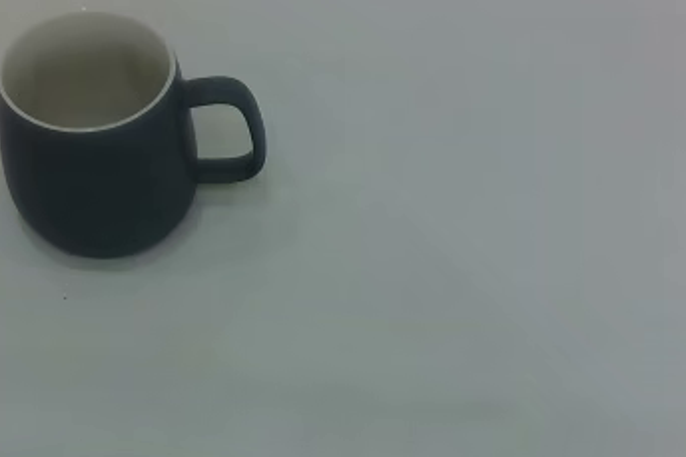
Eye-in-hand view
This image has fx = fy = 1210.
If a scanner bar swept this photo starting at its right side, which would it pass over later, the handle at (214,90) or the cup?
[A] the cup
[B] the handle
A
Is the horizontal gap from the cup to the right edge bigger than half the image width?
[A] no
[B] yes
B
